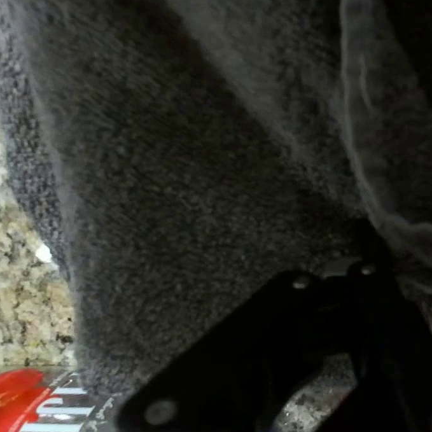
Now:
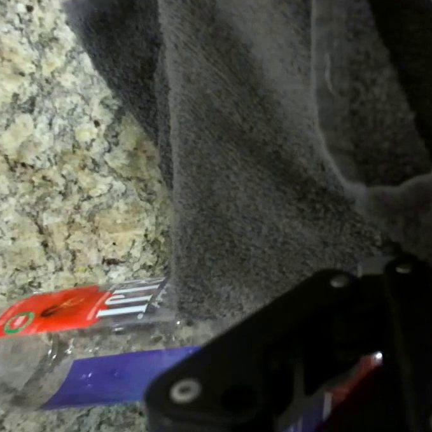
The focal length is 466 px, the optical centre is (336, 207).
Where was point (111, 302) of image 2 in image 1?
[44, 410]
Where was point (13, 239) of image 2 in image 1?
out of view
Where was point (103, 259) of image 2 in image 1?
[57, 336]
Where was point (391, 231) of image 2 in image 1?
moved
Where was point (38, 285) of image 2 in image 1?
out of view
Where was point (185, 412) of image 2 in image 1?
on the gripper
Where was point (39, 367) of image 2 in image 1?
out of view
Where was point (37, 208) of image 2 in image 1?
out of view
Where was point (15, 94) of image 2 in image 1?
out of view
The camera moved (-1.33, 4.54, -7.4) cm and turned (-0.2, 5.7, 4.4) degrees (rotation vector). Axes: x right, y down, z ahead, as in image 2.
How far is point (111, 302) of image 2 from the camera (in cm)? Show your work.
Match in image 1: (44, 410)
Lens distortion: small
Corrected for the turn = (44, 410) rotated by (0.2, -5.7, -4.4) degrees = (-6, 447)
Shift in y = 447 - 302 = 145 px
Pixels from centre = 447 - 207 = 240 px
Depth = (focal length * move down - pixels from centre * move ahead) / shift = (466 * 4.54 - 240 * (-7.4)) / 145 = (2115.64 - (-1776)) / 145 = 3891.64 / 145 = 26.8 cm
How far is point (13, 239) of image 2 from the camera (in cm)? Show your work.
Match in image 1: out of view, so can't triangulate
Depth by eye ≈ 30.3 cm
